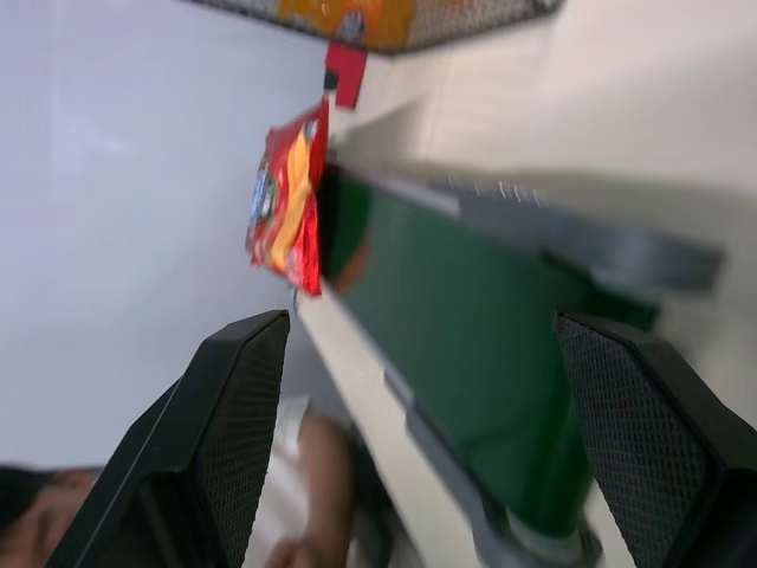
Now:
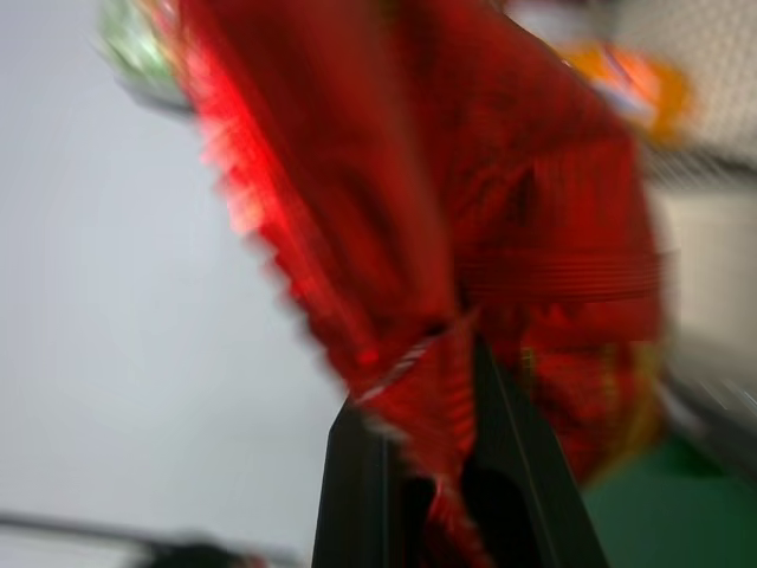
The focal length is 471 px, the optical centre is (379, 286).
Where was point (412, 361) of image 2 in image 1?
moved
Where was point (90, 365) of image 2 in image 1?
out of view
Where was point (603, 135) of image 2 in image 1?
moved
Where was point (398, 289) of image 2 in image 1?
moved
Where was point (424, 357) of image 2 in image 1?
moved
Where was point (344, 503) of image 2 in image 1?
on the gripper
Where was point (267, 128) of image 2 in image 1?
moved
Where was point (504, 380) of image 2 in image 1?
on the gripper
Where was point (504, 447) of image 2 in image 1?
on the gripper
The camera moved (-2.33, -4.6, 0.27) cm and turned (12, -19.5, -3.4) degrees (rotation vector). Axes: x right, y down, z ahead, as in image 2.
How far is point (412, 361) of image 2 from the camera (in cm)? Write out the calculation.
Same point in image 1: it moved, so can't triangulate
Depth ≈ 6.5 cm
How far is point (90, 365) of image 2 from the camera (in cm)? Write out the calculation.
Same point in image 1: out of view, so can't triangulate
Depth ≈ 79.2 cm
